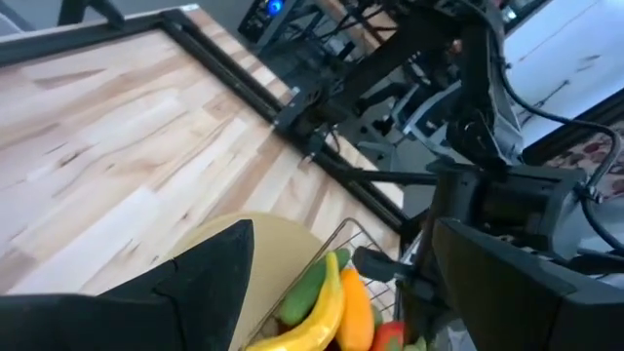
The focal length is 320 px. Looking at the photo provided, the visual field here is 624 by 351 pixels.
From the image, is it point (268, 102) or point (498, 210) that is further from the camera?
point (268, 102)

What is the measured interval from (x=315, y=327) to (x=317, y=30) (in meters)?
3.02

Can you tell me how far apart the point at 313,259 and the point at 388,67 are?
37.1 cm

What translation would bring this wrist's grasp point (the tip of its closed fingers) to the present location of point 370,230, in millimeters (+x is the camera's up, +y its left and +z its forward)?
(-101, -121, 628)

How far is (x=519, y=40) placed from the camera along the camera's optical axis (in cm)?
423.3

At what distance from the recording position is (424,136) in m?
2.54

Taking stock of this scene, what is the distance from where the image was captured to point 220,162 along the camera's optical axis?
562mm

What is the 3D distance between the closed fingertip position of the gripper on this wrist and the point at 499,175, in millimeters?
259

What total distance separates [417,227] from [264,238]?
420mm

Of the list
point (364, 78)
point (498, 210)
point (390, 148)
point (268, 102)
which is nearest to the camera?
point (498, 210)

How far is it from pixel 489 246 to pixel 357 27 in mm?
2080

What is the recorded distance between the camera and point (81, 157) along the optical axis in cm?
41.0

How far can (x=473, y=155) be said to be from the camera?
326 millimetres

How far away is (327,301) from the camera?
0.39 meters

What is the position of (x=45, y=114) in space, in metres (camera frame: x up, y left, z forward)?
(0.085, 0.355, 0.411)

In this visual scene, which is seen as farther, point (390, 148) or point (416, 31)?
point (390, 148)

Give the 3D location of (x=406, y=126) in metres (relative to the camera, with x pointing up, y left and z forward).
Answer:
(0.420, -0.724, 2.504)

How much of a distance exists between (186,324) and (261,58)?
2445mm

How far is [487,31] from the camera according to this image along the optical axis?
1.250 ft

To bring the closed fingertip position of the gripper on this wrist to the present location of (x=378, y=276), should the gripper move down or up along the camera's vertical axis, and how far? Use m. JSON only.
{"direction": "down", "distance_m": 0.078}

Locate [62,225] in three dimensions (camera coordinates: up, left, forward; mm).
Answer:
(-53, 287, 355)

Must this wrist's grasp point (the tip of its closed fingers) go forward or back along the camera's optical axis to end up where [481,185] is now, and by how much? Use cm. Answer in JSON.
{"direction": "forward", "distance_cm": 20.5}

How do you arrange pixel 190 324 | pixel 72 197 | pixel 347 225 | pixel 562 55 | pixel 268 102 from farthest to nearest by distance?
pixel 562 55 → pixel 268 102 → pixel 347 225 → pixel 72 197 → pixel 190 324

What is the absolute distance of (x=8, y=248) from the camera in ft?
1.03

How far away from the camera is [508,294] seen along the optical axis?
71mm

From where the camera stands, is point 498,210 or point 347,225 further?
point 347,225

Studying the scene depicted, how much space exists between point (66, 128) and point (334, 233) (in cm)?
47.6
